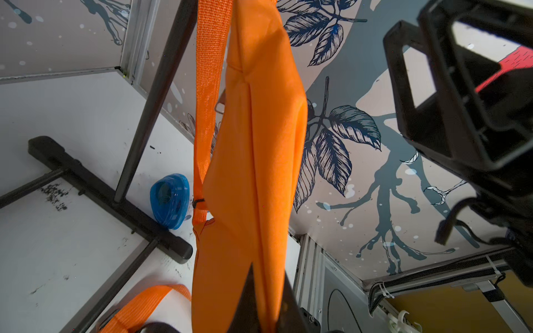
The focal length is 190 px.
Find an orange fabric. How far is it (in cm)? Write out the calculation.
Location: (128, 320)
Endpoints: (136, 296), (148, 317)
Apparent span = √((148 - 136)² + (317 - 296)²) = 24 px
Actual span ≈ 3.6 cm
Distance from the camera = focal length · actual span / apparent span = 190 · 3.6 / 24 = 28.5 cm
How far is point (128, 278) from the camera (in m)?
0.291
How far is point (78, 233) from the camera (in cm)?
29.1
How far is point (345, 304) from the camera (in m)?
0.558
